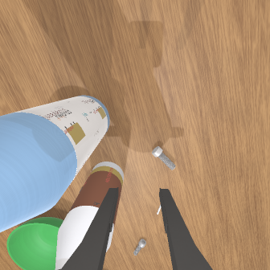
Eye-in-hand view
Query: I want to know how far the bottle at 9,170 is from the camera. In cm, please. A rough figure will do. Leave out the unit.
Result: 8
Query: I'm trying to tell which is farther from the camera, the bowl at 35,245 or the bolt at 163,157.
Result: bowl
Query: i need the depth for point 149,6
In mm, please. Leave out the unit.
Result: 202
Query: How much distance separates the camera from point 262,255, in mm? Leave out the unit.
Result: 315
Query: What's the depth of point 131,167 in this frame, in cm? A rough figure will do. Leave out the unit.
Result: 27
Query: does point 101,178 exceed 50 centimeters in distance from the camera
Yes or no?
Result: no
